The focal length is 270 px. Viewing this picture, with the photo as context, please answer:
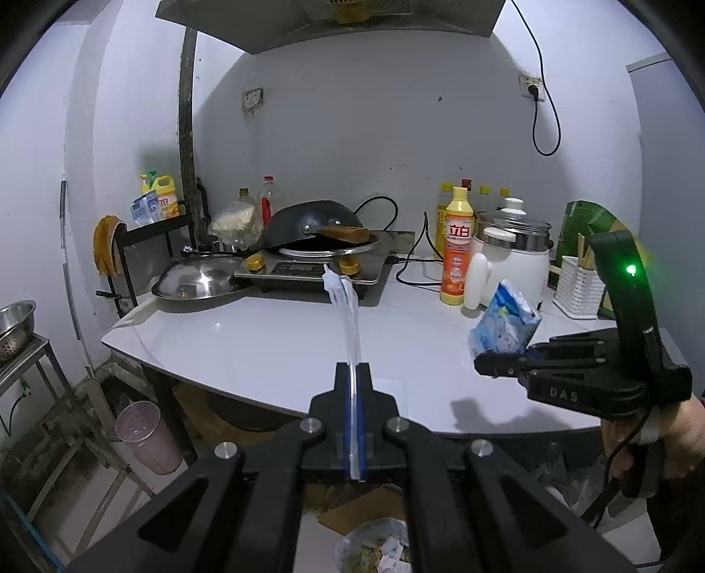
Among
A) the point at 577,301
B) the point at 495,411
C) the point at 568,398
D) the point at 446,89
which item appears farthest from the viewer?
the point at 446,89

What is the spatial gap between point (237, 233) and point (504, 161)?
867mm

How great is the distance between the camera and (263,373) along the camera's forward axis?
367 millimetres

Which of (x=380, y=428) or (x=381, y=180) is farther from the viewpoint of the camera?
(x=381, y=180)

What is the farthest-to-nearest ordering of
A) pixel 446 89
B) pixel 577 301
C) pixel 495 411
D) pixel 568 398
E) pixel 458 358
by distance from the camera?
pixel 446 89 → pixel 577 301 → pixel 458 358 → pixel 495 411 → pixel 568 398

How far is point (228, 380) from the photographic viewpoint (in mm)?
350

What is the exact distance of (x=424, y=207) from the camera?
2.684 feet

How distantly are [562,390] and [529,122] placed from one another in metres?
0.910

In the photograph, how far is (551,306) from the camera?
502mm

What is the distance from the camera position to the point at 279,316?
1.719 ft

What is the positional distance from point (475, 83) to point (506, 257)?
25.50 inches

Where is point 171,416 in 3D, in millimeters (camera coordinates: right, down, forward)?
(-416, 270, 496)

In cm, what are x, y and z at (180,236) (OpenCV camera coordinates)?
(-76.9, -29.6, 105.0)

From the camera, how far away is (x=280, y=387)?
34.0 cm

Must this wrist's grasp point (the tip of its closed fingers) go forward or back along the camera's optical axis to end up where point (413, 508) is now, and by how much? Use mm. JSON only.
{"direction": "back", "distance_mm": 83}

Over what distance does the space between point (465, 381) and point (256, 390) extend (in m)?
0.282

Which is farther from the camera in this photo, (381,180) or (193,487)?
(381,180)

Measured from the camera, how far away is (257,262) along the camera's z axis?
0.566 metres

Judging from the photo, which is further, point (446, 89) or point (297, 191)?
point (297, 191)

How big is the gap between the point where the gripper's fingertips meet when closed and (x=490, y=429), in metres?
0.230

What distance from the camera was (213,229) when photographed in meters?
0.775

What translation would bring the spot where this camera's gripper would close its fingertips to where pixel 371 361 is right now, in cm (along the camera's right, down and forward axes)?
(3.4, 5.2, 25.5)

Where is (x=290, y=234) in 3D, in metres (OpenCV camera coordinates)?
(-0.143, -0.166, 0.646)

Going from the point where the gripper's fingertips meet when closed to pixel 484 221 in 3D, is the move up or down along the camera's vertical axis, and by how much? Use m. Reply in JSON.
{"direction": "up", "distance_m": 0.187}

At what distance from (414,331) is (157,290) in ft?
1.998

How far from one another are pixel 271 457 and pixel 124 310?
3.527ft

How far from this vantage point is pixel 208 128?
0.872m
